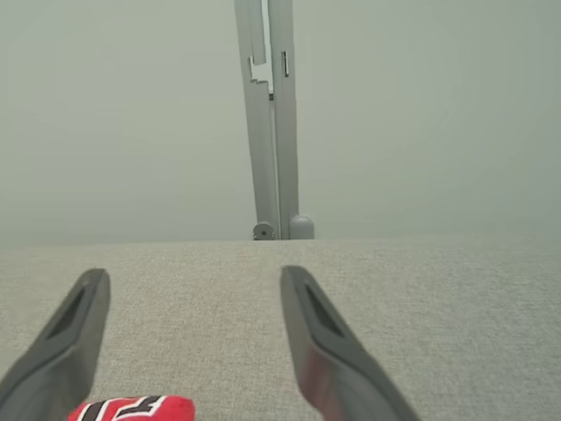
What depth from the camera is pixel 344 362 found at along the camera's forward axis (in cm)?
8.2

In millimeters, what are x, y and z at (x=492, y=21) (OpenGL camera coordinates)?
(225, 204, -542)

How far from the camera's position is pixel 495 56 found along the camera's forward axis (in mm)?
558

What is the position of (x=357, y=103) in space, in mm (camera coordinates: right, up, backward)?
(95, 136, -603)

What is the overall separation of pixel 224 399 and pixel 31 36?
0.584 meters

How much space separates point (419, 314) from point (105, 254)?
11.26 inches

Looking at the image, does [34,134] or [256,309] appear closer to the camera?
[256,309]

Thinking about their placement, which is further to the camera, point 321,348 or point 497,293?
point 497,293

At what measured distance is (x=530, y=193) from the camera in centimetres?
63.6

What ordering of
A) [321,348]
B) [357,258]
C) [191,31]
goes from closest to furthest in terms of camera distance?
[321,348], [357,258], [191,31]

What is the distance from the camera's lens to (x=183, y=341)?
28.3 centimetres

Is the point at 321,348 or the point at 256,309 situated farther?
the point at 256,309

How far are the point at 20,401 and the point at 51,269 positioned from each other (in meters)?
0.376

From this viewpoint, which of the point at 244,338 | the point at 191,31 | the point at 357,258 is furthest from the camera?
the point at 191,31

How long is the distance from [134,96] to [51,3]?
16.4cm

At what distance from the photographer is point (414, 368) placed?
10.28 inches

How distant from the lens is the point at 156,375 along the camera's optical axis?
0.838 feet

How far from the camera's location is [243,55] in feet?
1.910

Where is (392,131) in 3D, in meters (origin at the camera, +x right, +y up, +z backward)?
(0.140, 0.101, -0.616)

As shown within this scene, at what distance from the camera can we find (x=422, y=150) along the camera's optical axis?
2.049 ft

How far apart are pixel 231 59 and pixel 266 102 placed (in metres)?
0.074

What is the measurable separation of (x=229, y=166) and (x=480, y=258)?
0.384 meters

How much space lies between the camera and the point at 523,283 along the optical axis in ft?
1.114
